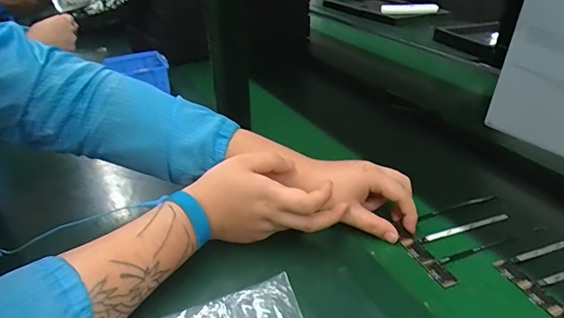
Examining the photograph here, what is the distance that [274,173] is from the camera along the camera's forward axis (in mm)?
493

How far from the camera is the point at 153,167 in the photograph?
0.57m

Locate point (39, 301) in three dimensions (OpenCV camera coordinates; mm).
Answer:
(-199, 116, 347)

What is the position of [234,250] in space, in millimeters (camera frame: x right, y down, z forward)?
(-55, 106, 492)

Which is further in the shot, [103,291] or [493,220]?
[493,220]

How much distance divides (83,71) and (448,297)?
51.4 centimetres

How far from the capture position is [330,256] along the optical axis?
0.47 meters

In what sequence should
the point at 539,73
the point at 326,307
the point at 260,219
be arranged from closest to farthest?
the point at 326,307, the point at 260,219, the point at 539,73

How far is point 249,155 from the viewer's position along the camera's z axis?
48.9 cm

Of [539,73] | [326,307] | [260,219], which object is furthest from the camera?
[539,73]

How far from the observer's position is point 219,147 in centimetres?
52.8

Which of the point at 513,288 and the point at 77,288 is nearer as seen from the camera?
the point at 77,288

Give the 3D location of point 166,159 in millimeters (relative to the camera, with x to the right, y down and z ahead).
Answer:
(-149, 0, 547)

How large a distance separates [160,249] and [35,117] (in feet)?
0.85

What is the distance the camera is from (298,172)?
19.85 inches

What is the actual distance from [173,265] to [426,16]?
1.41 metres

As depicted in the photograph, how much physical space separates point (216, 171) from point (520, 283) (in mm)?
348

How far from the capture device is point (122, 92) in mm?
551

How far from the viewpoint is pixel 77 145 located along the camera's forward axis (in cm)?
55.1

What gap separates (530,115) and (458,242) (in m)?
0.20

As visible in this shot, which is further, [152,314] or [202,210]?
[202,210]

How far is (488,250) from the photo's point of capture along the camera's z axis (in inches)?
19.06

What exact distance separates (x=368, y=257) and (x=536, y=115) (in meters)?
0.29
